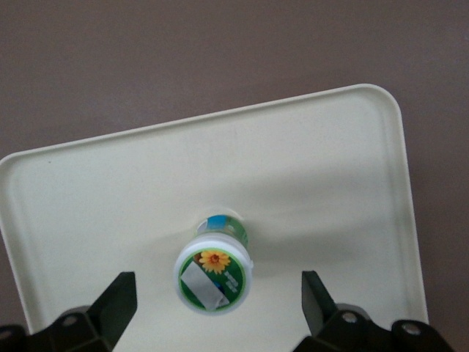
Q1. How far should the jaws open to grab the green gum at (213, 275)? Roughly is fine.
A1. about 53 mm

Q2. Say which is nearer to the lens: the tray at (329, 183) or the green gum at (213, 275).
A2. the green gum

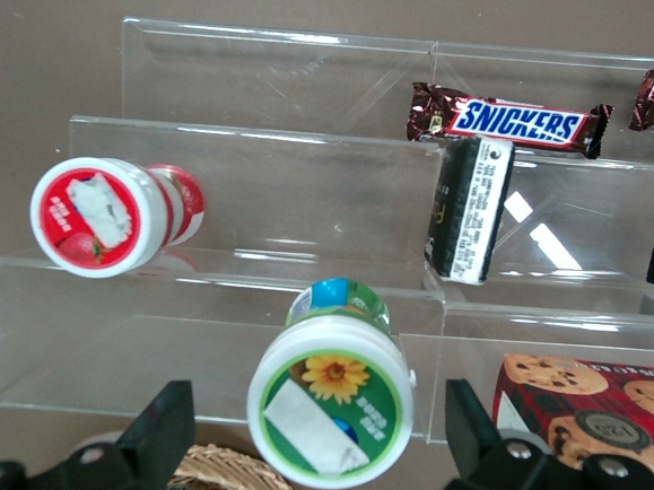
Q3. Say which is nearer to the lens: the red-lidded bottle at (106, 215) or the gum at (332, 412).
A3. the gum

